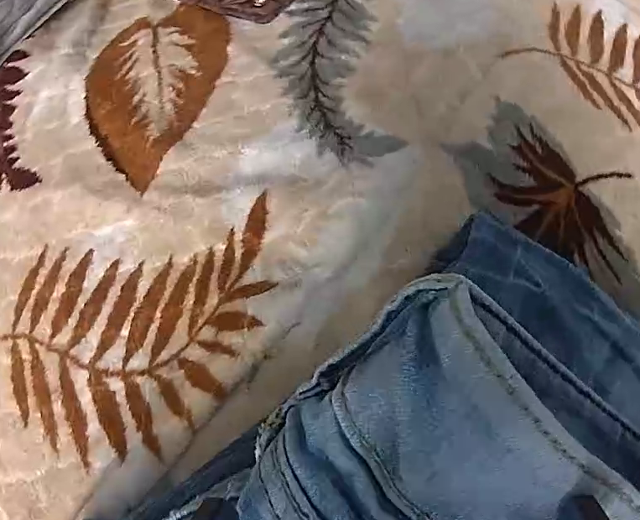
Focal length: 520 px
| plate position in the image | no plate in view |
